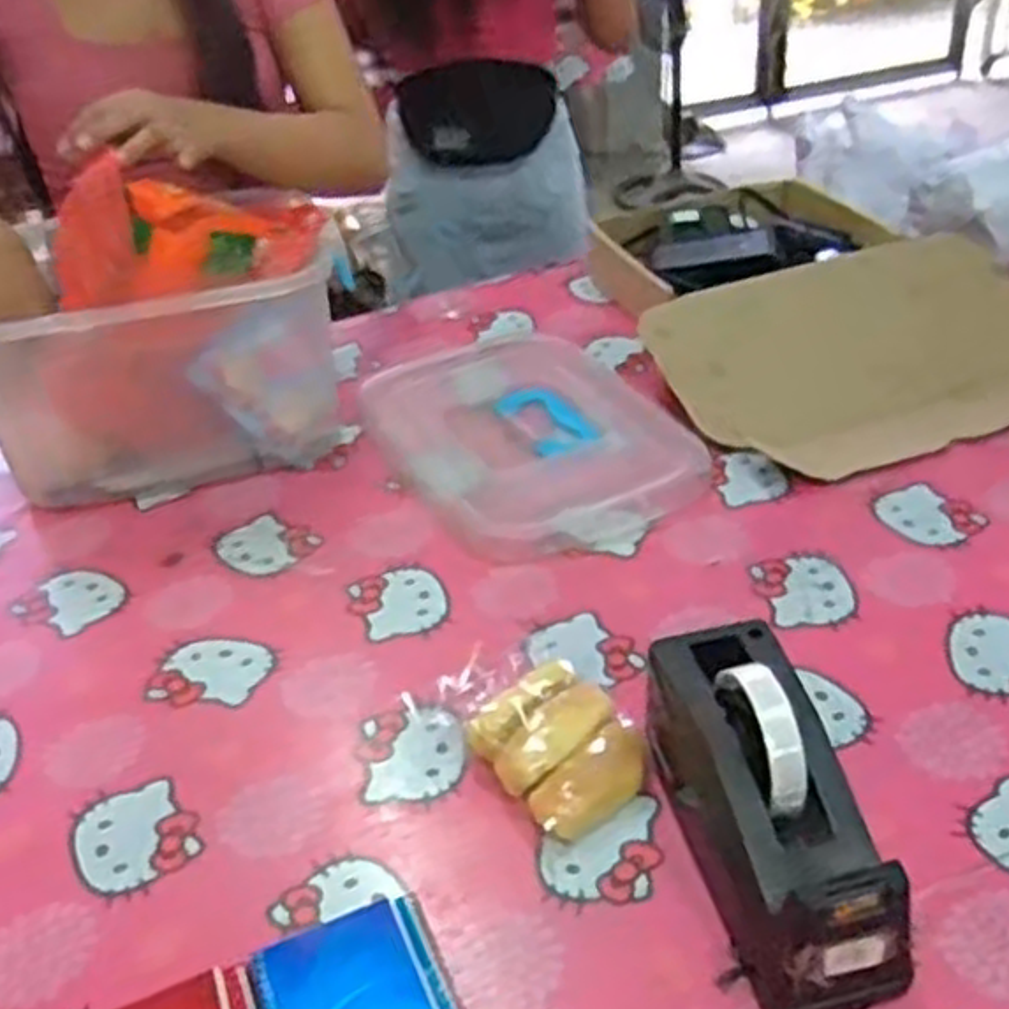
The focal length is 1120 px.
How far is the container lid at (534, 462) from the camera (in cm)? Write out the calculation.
Endpoints: (379, 447), (707, 449)
Real span: about 30.1 cm
Apparent span = sqrt((707 - 379)^2 + (449 - 447)^2) = 328 px
Depth = focal length * real span / apparent span = 1120 * 30.1 / 328 = 102.8 cm
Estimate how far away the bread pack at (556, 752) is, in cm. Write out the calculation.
Endpoints: (506, 688), (614, 815)
Real span: about 10.5 cm
Apparent span = sqrt((614 - 506)^2 + (815 - 688)^2) = 167 px
Depth = focal length * real span / apparent span = 1120 * 10.5 / 167 = 70.4 cm
